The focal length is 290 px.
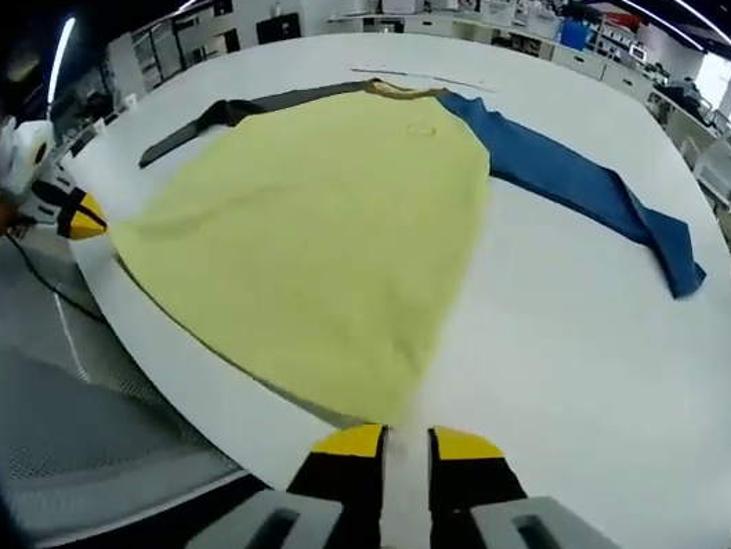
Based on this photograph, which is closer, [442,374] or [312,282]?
[442,374]

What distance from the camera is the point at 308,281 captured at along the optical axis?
0.188m

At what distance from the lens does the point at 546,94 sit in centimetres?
40.1

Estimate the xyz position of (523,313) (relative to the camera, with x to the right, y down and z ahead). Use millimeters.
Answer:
(97, 23, 160)

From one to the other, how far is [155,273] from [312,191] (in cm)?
16.2

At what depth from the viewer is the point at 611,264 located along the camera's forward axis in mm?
173

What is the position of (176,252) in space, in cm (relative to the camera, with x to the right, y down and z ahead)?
(-17.3, -2.2, 22.4)

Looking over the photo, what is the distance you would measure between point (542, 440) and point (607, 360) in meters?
0.072

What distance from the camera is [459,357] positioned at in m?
0.149

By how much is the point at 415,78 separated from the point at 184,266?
0.469m

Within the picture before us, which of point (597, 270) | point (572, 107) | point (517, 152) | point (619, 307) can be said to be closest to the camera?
point (619, 307)

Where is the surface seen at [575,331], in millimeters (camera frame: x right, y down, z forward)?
(132, 35, 147)

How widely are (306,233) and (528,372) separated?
17.7 cm

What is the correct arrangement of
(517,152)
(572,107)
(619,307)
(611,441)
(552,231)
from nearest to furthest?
1. (611,441)
2. (619,307)
3. (552,231)
4. (517,152)
5. (572,107)

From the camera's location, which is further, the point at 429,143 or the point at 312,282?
the point at 429,143

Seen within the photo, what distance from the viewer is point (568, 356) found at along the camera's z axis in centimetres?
13.9

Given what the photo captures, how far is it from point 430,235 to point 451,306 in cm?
5.7

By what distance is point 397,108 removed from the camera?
333mm

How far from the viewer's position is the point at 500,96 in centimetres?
37.6

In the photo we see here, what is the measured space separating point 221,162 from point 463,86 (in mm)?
393

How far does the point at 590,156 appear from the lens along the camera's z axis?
26.7cm

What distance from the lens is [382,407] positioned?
0.138 meters

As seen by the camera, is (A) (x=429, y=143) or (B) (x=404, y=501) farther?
(A) (x=429, y=143)
